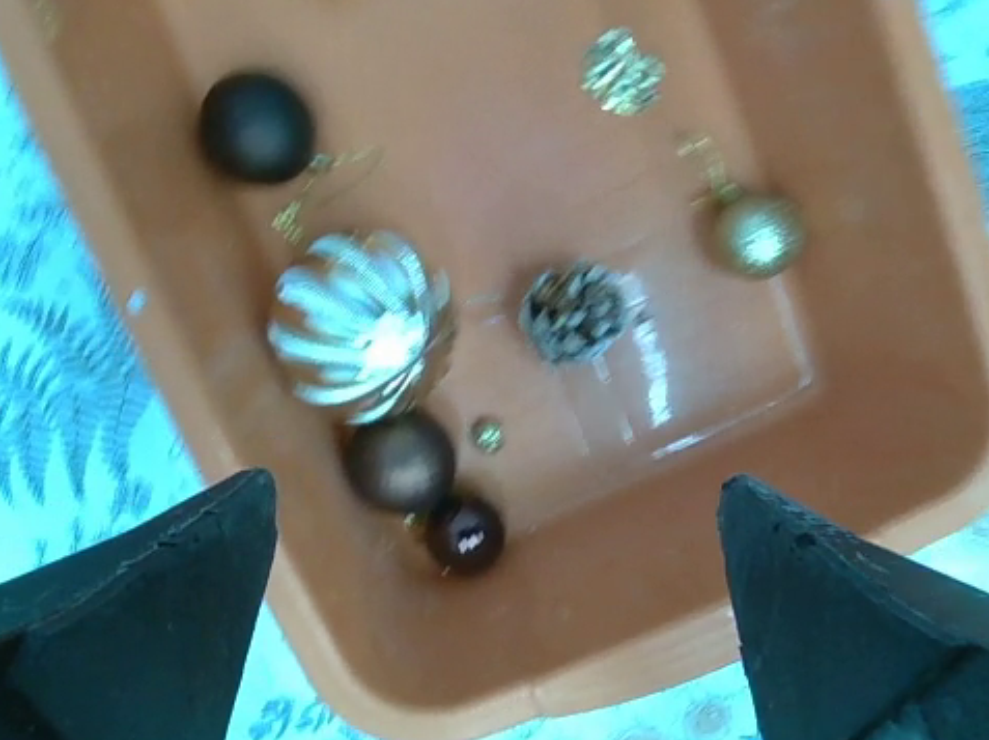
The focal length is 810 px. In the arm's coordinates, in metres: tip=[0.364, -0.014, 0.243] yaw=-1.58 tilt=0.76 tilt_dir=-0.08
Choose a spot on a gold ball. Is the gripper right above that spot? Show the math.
Gold ball: pixel (759, 233)
Going straight down, the gripper lands at: (463, 369)
Offset right in the picture ≈ 0.124 m
Offset up in the picture ≈ 0.062 m
Picture right, in the arm's axes = (cos(yaw), sin(yaw)) = (cos(-1.58), sin(-1.58)) = (-0.009, -1.000)
Picture up, in the arm's axes = (-sin(yaw), cos(yaw)) = (1.000, -0.009)
Move = offset right × picture right + offset up × picture up = 0.124 × (-0.009, -1.000) + 0.062 × (1.000, -0.009) = (0.061, -0.125) m
Target = tip + move = (0.364, -0.014) + (0.061, -0.125) = (0.425, -0.139) m
Length of the move = √(0.061² + (-0.125)²) = 0.139 m
Lined up (within 0.02 m)? 0.139 ≥ 0.02, so no
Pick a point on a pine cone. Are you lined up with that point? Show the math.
Pine cone: pixel (575, 311)
Going straight down, the gripper lands at: (463, 369)
Offset right in the picture ≈ 0.046 m
Offset up in the picture ≈ 0.027 m
Picture right, in the arm's axes = (cos(yaw), sin(yaw)) = (cos(-1.58), sin(-1.58)) = (-0.009, -1.000)
Picture up, in the arm's axes = (-sin(yaw), cos(yaw)) = (1.000, -0.009)
Move = offset right × picture right + offset up × picture up = 0.046 × (-0.009, -1.000) + 0.027 × (1.000, -0.009) = (0.027, -0.046) m
Target = tip + move = (0.364, -0.014) + (0.027, -0.046) = (0.391, -0.060) m
Length of the move = √(0.027² + (-0.046)²) = 0.053 m
Lined up (within 0.02 m)? 0.053 ≥ 0.02, so no
